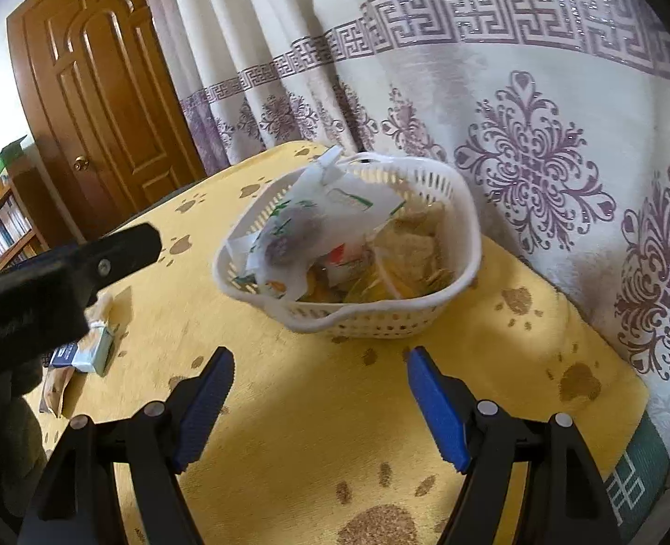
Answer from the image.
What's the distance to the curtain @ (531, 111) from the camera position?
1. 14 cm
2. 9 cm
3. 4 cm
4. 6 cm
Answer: 1
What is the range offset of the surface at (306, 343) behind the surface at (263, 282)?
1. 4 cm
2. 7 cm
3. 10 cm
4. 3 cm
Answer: 1
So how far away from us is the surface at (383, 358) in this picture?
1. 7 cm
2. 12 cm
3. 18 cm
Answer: 3
